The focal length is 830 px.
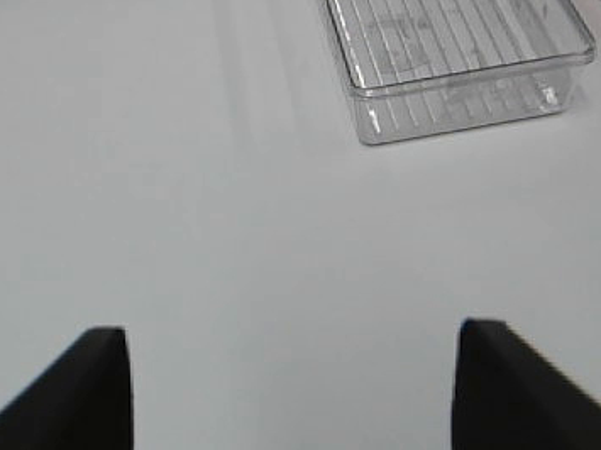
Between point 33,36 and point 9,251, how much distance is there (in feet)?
0.569

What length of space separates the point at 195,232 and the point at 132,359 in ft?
0.252

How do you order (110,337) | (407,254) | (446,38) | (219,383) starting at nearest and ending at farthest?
(110,337) < (219,383) < (407,254) < (446,38)

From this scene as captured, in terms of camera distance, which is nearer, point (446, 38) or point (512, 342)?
point (512, 342)

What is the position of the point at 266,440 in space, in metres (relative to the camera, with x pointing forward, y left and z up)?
(0.374, 0.015, -0.094)

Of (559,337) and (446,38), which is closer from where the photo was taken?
(559,337)

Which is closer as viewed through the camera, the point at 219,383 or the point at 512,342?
the point at 512,342

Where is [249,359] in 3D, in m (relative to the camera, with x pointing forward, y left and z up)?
(0.397, 0.024, -0.063)

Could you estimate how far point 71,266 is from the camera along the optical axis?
17.12 inches

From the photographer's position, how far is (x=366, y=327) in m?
0.404

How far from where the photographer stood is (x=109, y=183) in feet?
1.531

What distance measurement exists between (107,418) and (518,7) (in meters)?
0.474

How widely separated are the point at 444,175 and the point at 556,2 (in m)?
0.119

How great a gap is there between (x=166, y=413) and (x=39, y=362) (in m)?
0.069

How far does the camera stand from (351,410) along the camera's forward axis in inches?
14.96

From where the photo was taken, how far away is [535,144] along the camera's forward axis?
46.7 cm

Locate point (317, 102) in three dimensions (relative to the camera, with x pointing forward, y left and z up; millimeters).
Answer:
(496, -10, 73)

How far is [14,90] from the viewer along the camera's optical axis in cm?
51.5

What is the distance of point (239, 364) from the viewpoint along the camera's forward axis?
0.397 meters

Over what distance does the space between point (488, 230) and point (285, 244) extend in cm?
10.5

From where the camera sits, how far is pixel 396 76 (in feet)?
1.652

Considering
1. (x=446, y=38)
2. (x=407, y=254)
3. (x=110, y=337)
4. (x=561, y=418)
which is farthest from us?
(x=446, y=38)

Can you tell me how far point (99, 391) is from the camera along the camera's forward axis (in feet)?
0.335
